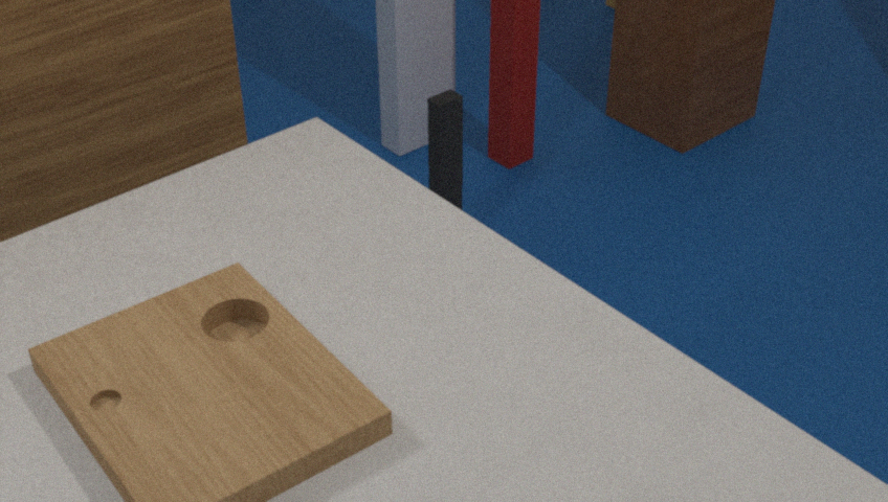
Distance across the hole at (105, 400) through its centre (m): 0.020
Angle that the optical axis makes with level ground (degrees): 36
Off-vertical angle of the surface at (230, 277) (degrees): 90
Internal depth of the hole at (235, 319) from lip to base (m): 0.020
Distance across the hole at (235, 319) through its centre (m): 0.048
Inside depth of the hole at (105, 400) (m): 0.006
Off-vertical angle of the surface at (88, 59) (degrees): 0
